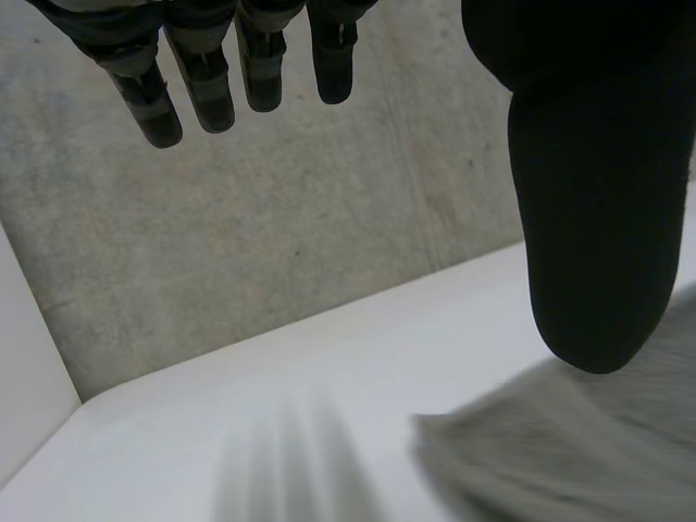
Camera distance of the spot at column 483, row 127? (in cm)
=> Measured from the camera, the spot at column 483, row 127 is 68.2 centimetres away.
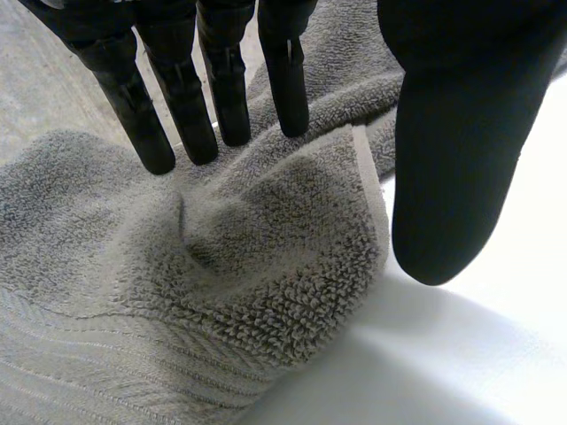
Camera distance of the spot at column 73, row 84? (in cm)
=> Measured from the camera, the spot at column 73, row 84 is 56.4 centimetres away.
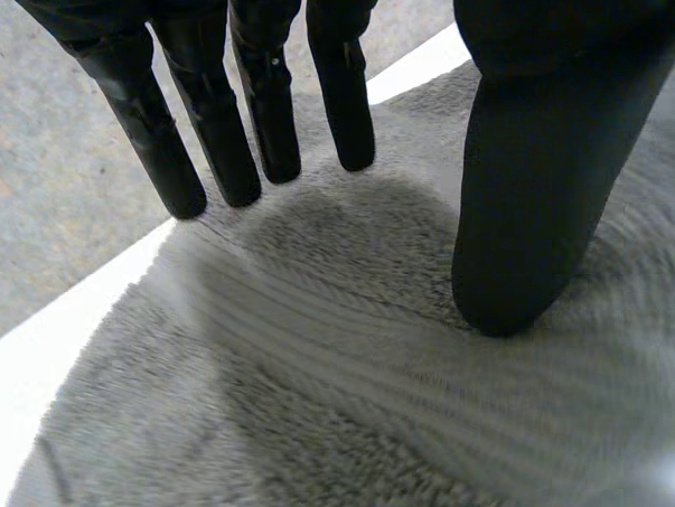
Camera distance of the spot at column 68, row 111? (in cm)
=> Measured from the camera, the spot at column 68, row 111 is 54.1 centimetres away.
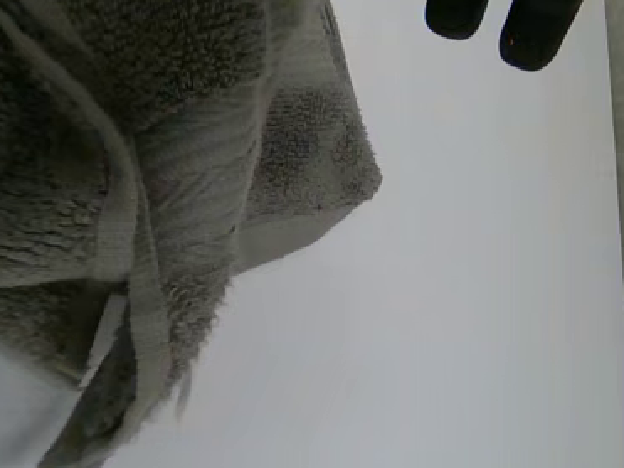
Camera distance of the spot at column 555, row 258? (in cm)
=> Measured from the camera, the spot at column 555, row 258 is 54.1 centimetres away.
